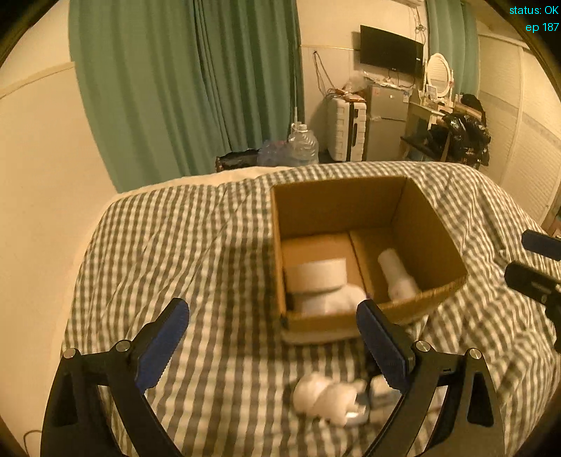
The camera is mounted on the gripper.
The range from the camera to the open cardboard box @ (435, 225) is 228 mm.
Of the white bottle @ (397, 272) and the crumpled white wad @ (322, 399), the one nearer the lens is the crumpled white wad.
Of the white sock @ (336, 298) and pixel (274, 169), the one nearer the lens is the white sock @ (336, 298).
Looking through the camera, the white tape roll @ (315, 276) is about 229 mm away.
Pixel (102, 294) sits 271 mm from the camera.
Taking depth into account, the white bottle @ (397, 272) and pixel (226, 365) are 248 mm apart.
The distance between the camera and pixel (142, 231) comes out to 341 mm.
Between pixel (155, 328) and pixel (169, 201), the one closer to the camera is pixel (155, 328).
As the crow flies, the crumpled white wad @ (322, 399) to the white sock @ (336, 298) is 112 mm.
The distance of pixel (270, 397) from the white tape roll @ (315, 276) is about 144 mm.
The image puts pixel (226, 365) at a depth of 209 mm.
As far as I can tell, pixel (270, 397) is 186 mm from the camera.
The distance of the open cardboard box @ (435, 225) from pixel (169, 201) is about 467 mm.
